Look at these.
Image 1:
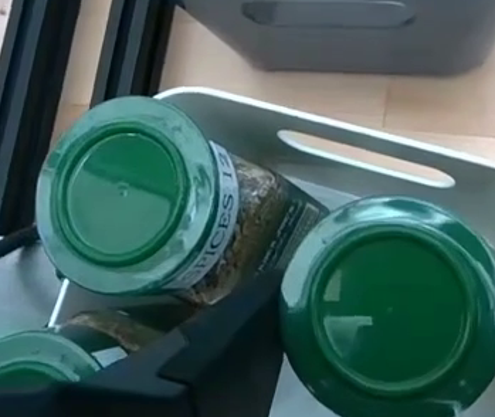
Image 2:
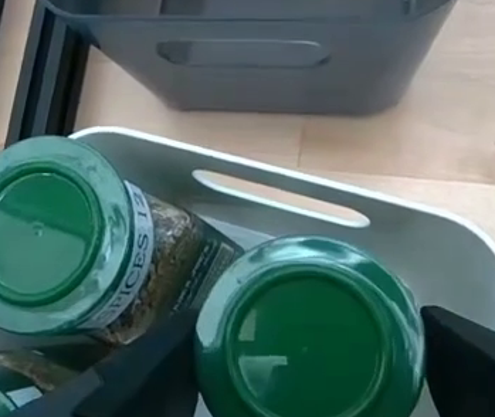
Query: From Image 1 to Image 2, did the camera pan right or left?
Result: right
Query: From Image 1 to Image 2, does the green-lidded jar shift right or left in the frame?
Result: left
